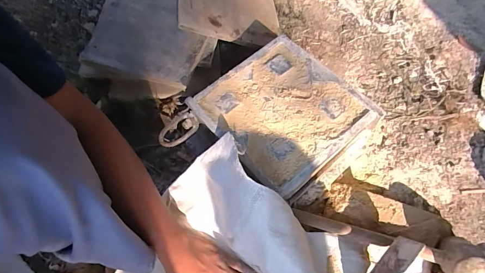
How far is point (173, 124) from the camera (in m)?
0.576
